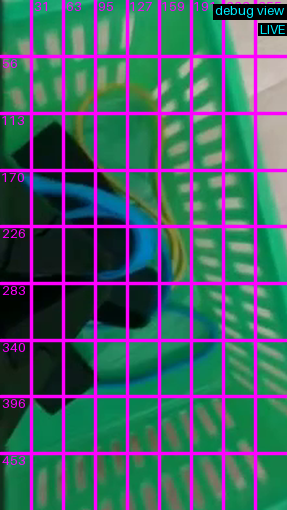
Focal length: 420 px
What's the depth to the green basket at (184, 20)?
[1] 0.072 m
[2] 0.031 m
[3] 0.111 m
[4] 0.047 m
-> 3
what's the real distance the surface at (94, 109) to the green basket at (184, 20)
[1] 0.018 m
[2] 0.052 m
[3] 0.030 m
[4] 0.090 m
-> 2
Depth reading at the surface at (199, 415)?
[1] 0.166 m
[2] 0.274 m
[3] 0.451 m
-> 1
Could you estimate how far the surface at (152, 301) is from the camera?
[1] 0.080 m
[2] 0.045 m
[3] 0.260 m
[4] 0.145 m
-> 4
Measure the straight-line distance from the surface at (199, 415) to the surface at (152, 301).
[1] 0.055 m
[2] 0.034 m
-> 1
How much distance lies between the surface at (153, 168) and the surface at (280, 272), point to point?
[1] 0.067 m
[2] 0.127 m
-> 1
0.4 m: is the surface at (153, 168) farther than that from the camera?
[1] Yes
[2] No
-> 2
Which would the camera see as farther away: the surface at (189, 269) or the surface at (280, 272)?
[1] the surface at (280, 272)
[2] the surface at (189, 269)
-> 2
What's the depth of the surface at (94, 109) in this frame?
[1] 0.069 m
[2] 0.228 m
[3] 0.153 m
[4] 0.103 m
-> 3
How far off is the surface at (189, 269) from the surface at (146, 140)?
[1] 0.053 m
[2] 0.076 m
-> 1
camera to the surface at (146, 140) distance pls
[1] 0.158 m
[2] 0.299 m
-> 1
